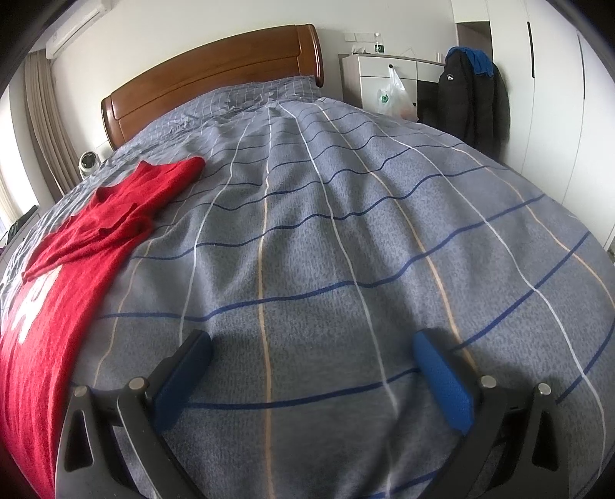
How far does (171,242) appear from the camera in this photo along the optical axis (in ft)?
0.47

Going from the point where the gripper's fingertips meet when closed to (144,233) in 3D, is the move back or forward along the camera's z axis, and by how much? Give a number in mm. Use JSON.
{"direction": "forward", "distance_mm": 39}

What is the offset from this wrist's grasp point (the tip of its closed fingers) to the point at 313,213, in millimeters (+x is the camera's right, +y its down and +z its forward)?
(2, -68, 18)

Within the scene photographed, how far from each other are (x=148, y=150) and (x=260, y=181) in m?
0.81

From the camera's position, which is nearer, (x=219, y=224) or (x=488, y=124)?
(x=219, y=224)

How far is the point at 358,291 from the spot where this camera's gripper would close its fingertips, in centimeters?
3.9

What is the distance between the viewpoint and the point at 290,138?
0.849 feet

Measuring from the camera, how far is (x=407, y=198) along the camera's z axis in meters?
0.14

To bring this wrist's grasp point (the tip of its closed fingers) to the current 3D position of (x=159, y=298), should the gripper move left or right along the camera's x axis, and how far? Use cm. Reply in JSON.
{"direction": "left", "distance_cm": 8.3}

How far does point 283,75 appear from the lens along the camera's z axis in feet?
3.99

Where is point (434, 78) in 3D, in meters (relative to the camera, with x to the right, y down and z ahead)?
(0.816, -1.201, 1.019)

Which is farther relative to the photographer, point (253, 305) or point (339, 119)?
point (339, 119)

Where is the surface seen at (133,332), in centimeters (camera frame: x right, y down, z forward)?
(-9.1, 3.6, 9.5)

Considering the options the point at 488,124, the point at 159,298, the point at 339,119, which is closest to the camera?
the point at 159,298

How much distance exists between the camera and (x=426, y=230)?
114mm

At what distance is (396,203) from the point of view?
0.14 metres

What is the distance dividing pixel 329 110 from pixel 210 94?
1222mm

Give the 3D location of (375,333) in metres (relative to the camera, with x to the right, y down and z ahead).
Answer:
(0.027, 0.029, 0.091)

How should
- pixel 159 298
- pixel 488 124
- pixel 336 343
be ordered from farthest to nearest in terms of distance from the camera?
1. pixel 488 124
2. pixel 159 298
3. pixel 336 343

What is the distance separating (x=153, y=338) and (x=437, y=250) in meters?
0.15

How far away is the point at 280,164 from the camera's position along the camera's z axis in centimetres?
21.2

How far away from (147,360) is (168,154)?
45.6 cm

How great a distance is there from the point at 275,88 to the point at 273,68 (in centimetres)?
33.9

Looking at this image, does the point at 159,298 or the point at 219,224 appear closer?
the point at 159,298

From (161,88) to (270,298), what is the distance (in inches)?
75.23

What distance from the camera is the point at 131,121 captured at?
1.19m

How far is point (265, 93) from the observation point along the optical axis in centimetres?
103.0
